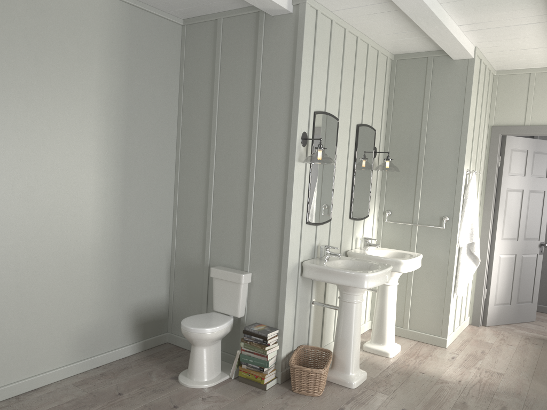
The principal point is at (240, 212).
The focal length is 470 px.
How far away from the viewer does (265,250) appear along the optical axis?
3.54 metres

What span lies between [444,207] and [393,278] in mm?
900

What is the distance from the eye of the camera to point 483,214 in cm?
514

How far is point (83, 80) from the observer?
10.7 feet

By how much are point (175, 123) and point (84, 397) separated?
223 centimetres

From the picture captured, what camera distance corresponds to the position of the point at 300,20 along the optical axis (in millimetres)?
3284

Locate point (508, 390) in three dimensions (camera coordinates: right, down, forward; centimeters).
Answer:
(205, 137, 362)

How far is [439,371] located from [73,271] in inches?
119

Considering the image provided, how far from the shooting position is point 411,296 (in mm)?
4642

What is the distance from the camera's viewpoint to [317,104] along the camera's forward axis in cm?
355

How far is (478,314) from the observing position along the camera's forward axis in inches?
205

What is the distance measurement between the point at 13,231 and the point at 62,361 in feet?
3.36

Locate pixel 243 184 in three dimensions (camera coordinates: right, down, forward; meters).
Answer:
(0.02, -0.22, 3.64)

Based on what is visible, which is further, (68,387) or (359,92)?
(359,92)

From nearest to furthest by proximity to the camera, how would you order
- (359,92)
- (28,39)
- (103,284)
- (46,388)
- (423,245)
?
1. (28,39)
2. (46,388)
3. (103,284)
4. (359,92)
5. (423,245)

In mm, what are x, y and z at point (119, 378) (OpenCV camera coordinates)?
(-880, 1205, 3427)

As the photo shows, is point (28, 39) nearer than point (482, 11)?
Yes

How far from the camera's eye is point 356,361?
3.56m

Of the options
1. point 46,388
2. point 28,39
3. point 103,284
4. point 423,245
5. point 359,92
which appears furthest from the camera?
point 423,245

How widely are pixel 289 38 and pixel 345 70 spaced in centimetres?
74

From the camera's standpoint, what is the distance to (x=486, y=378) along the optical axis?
3824 millimetres

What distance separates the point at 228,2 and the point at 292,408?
9.52 ft

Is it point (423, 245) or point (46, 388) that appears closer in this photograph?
point (46, 388)
